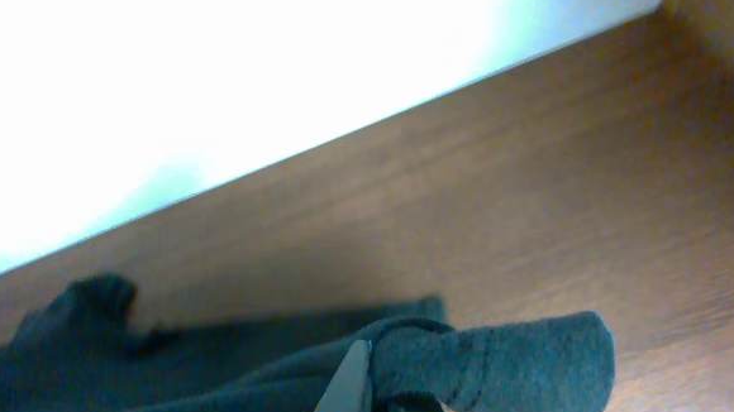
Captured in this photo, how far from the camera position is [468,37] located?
1.841 feet

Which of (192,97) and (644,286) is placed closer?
(644,286)

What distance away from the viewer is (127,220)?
2.211 feet

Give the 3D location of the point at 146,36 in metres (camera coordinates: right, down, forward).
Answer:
(-0.232, -0.179, 0.437)

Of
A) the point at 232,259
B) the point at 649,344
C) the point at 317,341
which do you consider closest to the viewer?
the point at 649,344

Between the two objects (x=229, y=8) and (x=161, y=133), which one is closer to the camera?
(x=229, y=8)

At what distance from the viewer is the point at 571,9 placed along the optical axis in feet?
1.872

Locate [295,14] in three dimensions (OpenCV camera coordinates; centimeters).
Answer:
(-8.0, -21.5, 46.5)

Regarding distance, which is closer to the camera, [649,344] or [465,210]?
[649,344]

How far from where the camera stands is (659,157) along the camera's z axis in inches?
19.98

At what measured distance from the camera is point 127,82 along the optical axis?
477 mm

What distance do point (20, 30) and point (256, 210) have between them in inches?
12.87

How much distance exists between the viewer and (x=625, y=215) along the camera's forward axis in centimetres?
48.5

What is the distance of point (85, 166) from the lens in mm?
559

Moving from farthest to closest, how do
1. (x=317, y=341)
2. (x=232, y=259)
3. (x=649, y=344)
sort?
(x=232, y=259), (x=317, y=341), (x=649, y=344)

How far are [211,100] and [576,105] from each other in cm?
49.5

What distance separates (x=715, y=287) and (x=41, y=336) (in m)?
0.845

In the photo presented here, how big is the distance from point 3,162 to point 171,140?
195 millimetres

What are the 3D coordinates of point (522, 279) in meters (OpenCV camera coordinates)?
(0.184, 0.088, 0.481)

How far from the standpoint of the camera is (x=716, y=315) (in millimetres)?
415

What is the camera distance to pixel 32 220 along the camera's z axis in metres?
0.614

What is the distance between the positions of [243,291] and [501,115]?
0.443 meters

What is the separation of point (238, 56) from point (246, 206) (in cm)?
22.9
